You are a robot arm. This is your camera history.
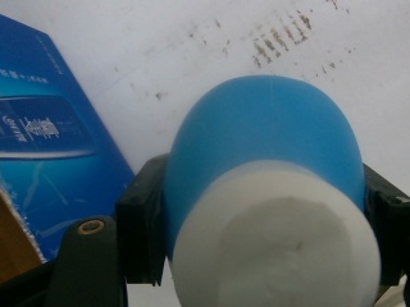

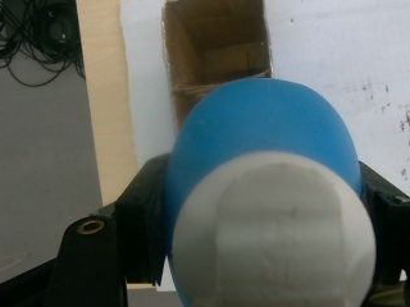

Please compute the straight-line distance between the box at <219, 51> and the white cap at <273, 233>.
Roughly 16.4 inches
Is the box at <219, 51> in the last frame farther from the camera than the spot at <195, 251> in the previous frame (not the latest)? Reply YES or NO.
YES
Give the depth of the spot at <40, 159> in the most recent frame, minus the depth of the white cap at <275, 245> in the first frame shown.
48.8 inches
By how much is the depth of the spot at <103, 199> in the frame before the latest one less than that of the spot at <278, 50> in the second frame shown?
6.3 inches
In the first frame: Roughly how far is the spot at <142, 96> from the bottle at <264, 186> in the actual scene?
Roughly 11.4 inches
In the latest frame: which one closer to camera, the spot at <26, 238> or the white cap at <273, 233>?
The white cap at <273, 233>
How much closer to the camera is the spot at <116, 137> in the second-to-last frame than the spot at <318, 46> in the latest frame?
2.8 inches
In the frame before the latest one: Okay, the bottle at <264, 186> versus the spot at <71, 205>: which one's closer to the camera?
The bottle at <264, 186>
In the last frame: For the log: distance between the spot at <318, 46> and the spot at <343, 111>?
Roughly 4.2 inches
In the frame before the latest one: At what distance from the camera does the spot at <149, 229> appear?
Roughly 3.0 inches
